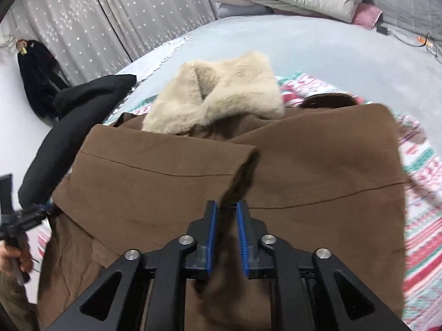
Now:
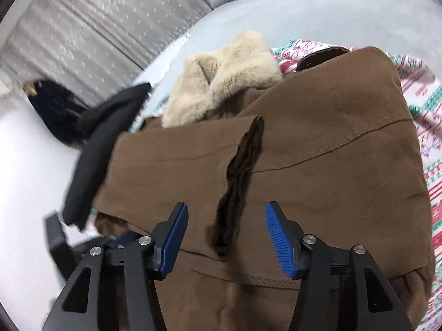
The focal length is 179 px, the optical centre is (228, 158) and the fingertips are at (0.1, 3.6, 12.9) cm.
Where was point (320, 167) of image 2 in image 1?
[312, 214]
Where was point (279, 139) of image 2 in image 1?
[274, 177]
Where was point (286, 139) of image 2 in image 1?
[282, 179]
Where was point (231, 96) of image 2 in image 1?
[227, 118]
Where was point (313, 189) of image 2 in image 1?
[302, 235]
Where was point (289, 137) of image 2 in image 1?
[285, 178]
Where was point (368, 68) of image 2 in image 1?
[375, 127]
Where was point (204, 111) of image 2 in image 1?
[192, 124]
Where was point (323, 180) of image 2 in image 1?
[314, 228]
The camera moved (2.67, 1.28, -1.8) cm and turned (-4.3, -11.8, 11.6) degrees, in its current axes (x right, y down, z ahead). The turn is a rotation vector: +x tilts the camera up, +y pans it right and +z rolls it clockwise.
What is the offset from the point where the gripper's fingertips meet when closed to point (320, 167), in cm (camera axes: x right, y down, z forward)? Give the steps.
In image 1: (312, 214)
Lens distortion: too large to triangulate
Depth by eye ≈ 13.6 cm
Right of the camera ≈ 7.7 cm
Down from the camera ≈ 0.8 cm
Offset = (right, down, depth) - fingertips = (7.7, 0.8, 13.6) - (0.1, 3.6, 12.9) = (7.6, -2.8, 0.7) cm
Between the fingers? no
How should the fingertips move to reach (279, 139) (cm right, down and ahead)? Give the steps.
In image 1: (274, 177)
Lens distortion: small
Without the rotation = (274, 177) rotated by (4.3, 11.8, -11.6) degrees = (317, 150)
Parallax in x = 317 - 279 = 38 px
Pixels from centre = 317 - 228 = 89 px
Depth = (focal length × move right - pixels from centre × move ahead) / parallax = (179 × 2.67 - 89 × (-1.8)) / 38 = (477.93 - (-160.2)) / 38 = 638.13 / 38 = 16.8 cm
Right of the camera ≈ 5.0 cm
Down from the camera ≈ -1.9 cm
Offset = (right, down, depth) - fingertips = (5.0, -1.9, 16.8) - (0.1, 3.6, 12.9) = (4.9, -5.5, 3.9) cm
Between the fingers? no
